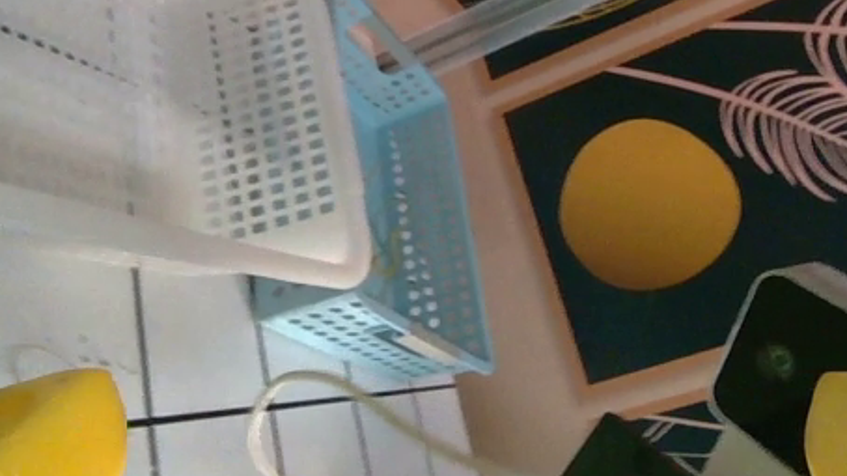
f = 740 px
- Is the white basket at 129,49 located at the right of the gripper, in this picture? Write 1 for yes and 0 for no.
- 0
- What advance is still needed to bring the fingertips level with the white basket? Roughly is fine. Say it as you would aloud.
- Three hundred sixty millimetres.
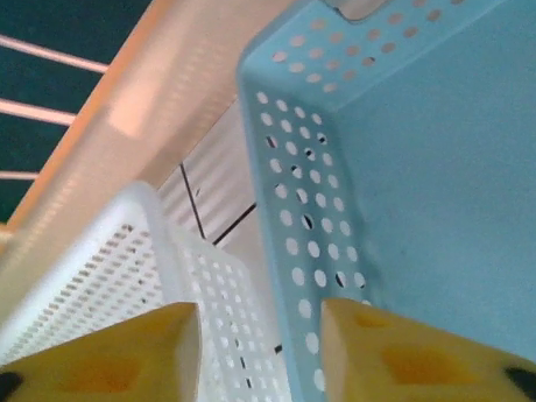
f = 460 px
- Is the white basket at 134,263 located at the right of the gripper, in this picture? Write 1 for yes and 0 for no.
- 0
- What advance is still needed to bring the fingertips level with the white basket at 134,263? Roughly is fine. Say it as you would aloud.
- One hundred ninety-four millimetres.
